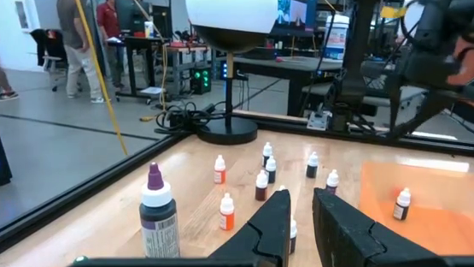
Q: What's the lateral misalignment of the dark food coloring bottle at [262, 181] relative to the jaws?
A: 2.7 centimeters left
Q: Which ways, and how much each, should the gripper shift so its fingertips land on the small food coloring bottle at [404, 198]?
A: 17.8 centimeters right / 14.9 centimeters down / 25.2 centimeters forward
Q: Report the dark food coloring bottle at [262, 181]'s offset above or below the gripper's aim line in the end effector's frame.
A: 13.8 centimeters down
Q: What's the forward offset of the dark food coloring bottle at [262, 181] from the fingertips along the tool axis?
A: Around 28.4 centimeters
